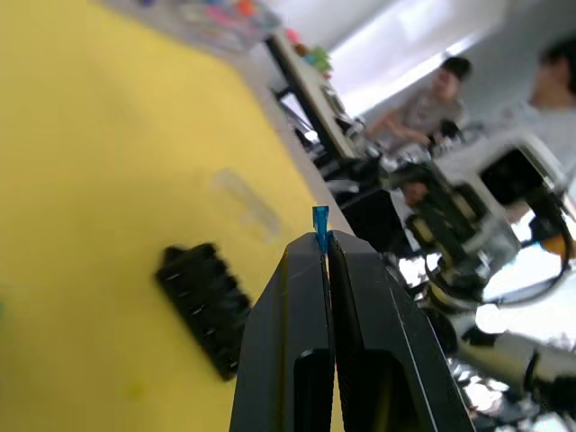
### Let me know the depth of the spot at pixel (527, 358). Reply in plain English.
I'd estimate 40.4 cm.

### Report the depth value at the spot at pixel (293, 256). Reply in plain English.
That's 7.8 cm.

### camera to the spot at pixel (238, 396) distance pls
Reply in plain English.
Looks like 5.7 cm.

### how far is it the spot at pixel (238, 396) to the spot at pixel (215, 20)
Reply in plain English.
Estimated: 66.1 cm.

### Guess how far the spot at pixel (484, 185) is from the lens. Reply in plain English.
Roughly 29.2 cm.

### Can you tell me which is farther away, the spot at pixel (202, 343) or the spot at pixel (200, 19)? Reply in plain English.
I think the spot at pixel (200, 19).

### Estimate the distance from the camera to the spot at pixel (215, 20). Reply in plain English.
The spot at pixel (215, 20) sits about 59.8 cm away.

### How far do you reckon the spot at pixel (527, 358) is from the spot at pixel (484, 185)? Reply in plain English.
About 24.9 cm apart.

